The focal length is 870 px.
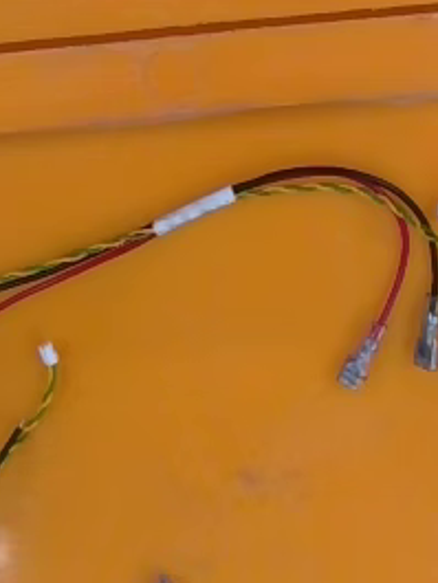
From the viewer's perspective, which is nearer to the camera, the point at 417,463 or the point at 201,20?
the point at 201,20

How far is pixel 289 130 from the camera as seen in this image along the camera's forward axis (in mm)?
231

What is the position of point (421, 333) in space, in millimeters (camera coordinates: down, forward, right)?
(12, 250, 58)

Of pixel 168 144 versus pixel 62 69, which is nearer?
pixel 62 69

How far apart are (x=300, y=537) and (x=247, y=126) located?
0.444 ft

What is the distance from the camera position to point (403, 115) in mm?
228

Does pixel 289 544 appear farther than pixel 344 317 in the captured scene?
Yes

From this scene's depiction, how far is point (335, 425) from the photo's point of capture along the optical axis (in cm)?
26.7

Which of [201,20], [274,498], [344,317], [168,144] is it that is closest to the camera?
[201,20]

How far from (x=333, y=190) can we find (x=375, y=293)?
3.4 centimetres

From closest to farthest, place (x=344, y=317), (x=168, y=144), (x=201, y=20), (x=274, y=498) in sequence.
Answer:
(x=201, y=20)
(x=168, y=144)
(x=344, y=317)
(x=274, y=498)

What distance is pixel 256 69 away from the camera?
161 mm

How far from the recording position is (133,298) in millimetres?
251

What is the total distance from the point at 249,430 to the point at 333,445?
2.6cm

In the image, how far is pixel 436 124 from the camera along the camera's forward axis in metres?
0.229

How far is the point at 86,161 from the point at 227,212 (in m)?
0.041

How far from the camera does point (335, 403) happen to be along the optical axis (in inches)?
10.39

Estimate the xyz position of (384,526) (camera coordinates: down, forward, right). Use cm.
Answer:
(7.5, 28.1, 5.3)

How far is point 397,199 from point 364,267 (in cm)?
2.2

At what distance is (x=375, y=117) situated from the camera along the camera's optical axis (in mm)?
229

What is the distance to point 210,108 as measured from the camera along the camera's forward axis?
165 mm

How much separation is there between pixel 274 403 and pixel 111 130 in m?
0.095

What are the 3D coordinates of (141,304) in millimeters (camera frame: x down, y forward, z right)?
(3, 252, -22)
